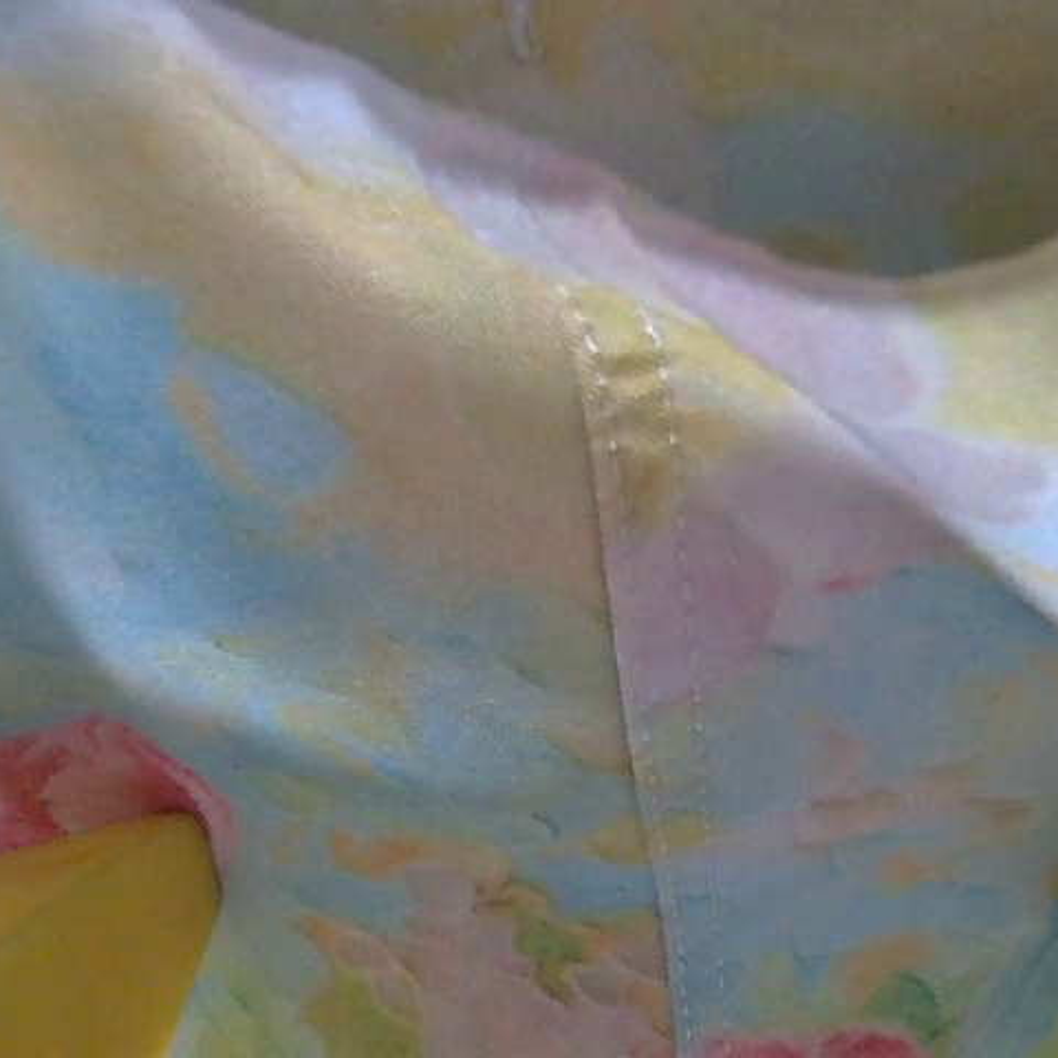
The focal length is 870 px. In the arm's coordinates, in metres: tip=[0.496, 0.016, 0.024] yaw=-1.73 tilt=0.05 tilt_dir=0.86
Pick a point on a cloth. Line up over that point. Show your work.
Cloth: pixel (653, 554)
Spot straight below the gripper: (647, 859)
Error right in the picture ≈ 0.001 m
Error up in the picture ≈ 0.038 m
Picture right, in the arm's axes = (cos(yaw), sin(yaw)) = (cos(-1.73), sin(-1.73)) = (-0.159, -0.987)
Picture up, in the arm's axes = (-sin(yaw), cos(yaw)) = (0.987, -0.159)
Move = error right × picture right + error up × picture up = 0.001 × (-0.159, -0.987) + 0.038 × (0.987, -0.159) = (0.037, -0.007) m
Target = tip + move = (0.496, 0.016) + (0.037, -0.007) = (0.533, 0.009) m
Length of the move = √(0.037² + (-0.007)²) = 0.038 m
Lined up before the move (within 0.02 m)? 0.038 ≥ 0.02, so no
